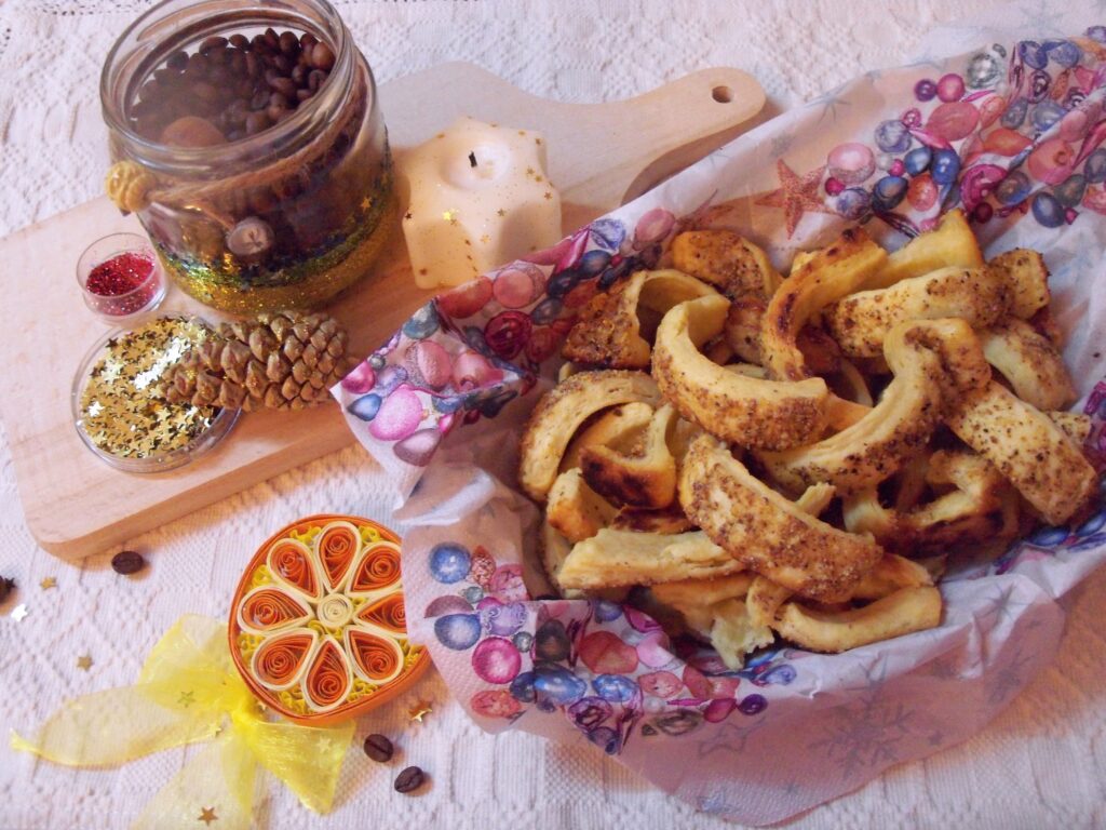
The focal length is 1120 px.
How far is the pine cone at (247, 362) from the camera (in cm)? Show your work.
Edge pixels: (161, 376), (358, 360)
Real span ≈ 6.9 cm
Apparent span = √((358 - 161)² + (376 - 360)²) = 198 px
Distance = focal length · real span / apparent span = 1120 · 6.9 / 198 = 39.0 cm
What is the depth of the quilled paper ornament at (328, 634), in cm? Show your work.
Edge pixels: (328, 515), (328, 726)
Real span ≈ 7.1 cm
Apparent span = 726 - 515 = 211 px
Distance = focal length · real span / apparent span = 1120 · 7.1 / 211 = 37.7 cm
